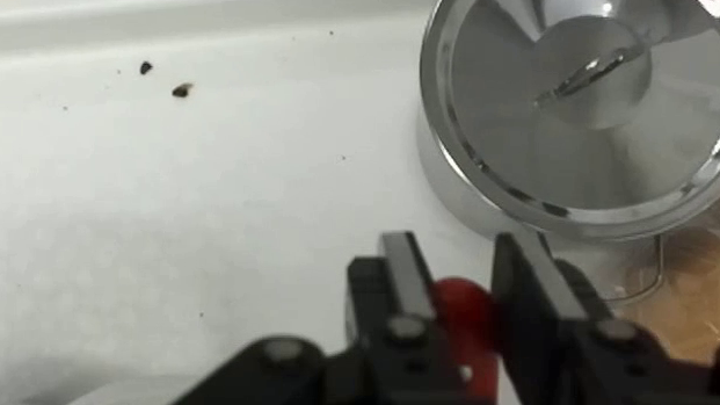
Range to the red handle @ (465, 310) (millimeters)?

171 millimeters

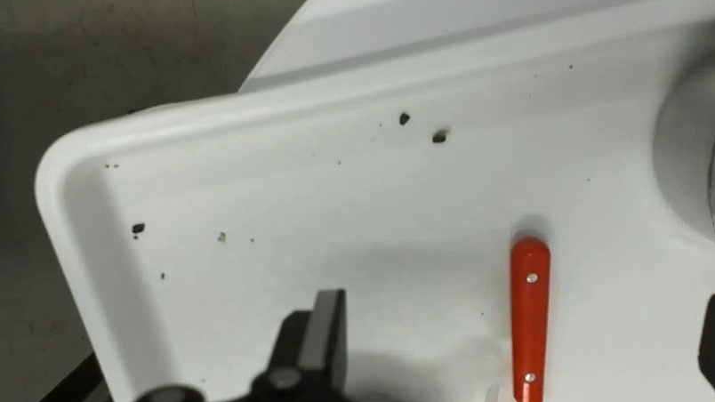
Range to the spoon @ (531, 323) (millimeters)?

295 millimeters

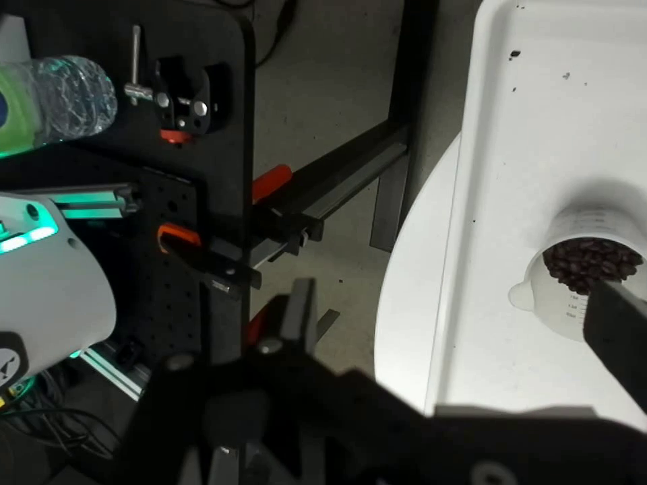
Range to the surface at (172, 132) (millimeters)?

391 millimeters

